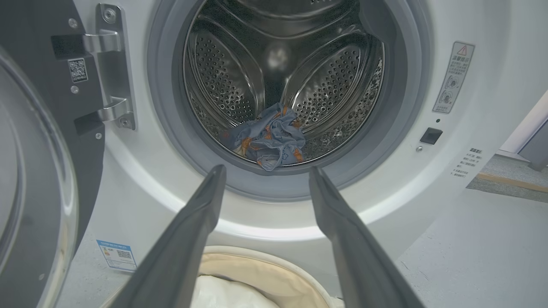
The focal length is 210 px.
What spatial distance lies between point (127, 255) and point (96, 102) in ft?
1.222

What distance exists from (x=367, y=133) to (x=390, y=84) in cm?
7.9

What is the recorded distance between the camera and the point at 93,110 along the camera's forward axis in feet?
0.725

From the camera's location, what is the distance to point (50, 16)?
154mm

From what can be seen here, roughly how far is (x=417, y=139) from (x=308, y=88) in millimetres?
367

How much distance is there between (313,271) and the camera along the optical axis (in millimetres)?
455

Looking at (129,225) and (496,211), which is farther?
(496,211)

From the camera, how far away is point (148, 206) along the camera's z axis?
0.349 metres

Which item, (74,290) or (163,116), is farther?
(74,290)

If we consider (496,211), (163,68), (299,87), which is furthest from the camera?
(496,211)

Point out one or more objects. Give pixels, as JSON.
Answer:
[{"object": "drum", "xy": [240, 77]}]

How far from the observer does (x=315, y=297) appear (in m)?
0.367

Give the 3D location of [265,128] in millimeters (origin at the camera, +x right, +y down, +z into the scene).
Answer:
(-15, -47, 483)

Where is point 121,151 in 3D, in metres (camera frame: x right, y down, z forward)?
(-0.218, 0.003, 0.303)

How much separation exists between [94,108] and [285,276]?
397mm

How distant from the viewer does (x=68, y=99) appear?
0.190 m

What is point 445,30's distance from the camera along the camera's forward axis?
0.215 metres

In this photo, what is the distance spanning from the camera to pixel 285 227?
398 mm
